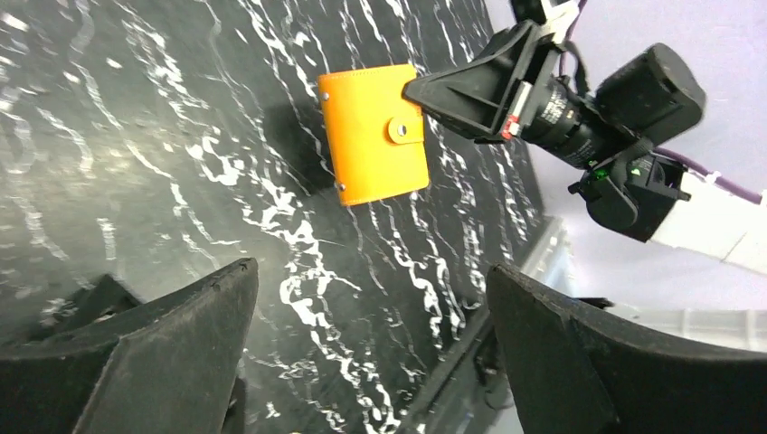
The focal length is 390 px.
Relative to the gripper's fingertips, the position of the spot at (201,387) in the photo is lower.
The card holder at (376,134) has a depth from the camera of 31.3 centimetres.
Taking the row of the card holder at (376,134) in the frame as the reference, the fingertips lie below it.
